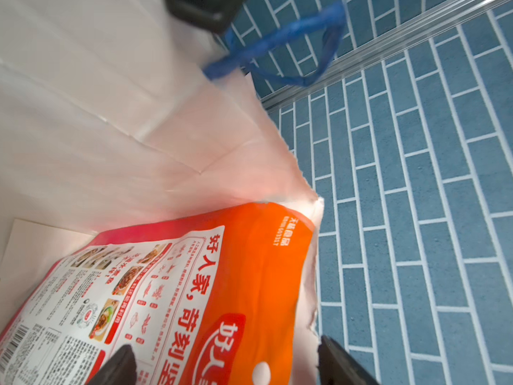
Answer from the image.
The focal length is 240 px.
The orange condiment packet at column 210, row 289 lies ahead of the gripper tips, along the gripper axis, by 2.3 cm.
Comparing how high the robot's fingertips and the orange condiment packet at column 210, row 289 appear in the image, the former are lower.
